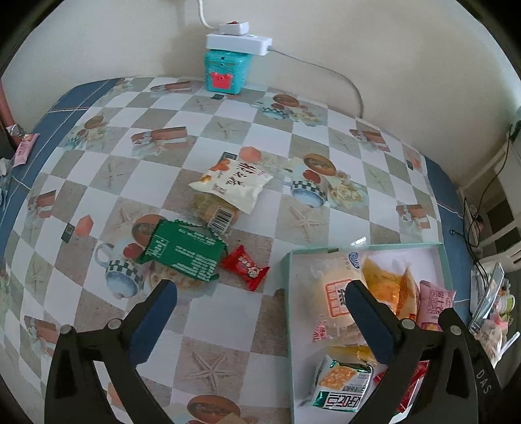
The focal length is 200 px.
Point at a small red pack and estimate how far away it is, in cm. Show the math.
Position in the image: (246, 267)
Opposite edges: (229, 253), (261, 281)
Size in pixels = √((261 − 229)² + (281 − 253)²) = 43 px
Real size ≈ 4.1 cm
Depth = focal length × real size / size in pixels = 200 × 4.1 / 43 = 19.1 cm
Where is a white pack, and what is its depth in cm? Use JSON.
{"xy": [233, 184], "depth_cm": 18.5}
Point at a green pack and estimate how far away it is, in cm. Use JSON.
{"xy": [182, 249], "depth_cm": 17.1}
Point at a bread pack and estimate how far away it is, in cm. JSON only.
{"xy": [335, 294], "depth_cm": 14.8}
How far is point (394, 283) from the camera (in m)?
0.169
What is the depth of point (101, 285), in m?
0.160
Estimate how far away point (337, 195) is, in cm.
26.0
